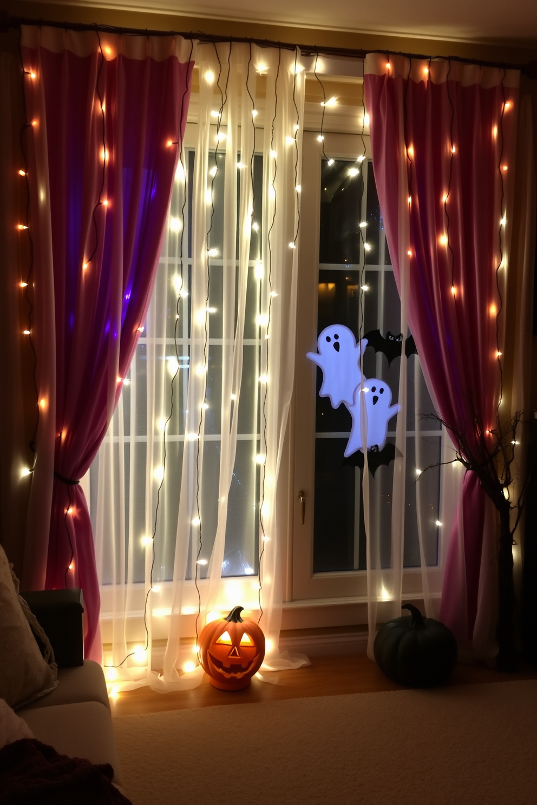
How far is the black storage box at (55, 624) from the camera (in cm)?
226.0
